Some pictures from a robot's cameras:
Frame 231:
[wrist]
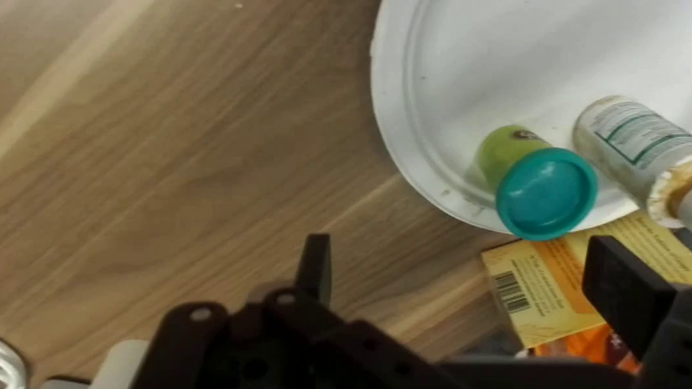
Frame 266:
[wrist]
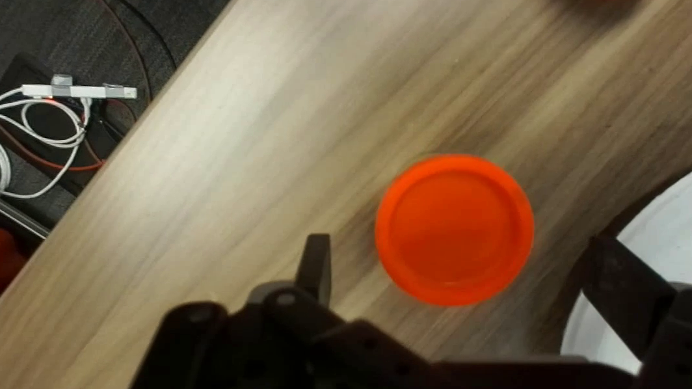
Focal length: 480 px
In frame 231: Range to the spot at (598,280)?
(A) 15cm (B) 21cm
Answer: A
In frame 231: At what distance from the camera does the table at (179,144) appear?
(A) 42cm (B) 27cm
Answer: B
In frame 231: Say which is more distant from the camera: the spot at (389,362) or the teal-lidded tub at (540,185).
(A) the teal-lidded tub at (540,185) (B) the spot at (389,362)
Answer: A
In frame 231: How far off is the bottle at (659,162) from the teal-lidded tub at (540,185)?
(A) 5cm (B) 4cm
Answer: A
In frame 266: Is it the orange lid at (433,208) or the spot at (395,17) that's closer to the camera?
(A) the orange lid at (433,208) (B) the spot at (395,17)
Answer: A
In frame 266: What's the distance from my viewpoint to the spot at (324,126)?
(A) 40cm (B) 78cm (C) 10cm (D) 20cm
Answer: D
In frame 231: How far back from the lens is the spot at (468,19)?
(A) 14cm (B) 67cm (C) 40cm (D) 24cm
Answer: D
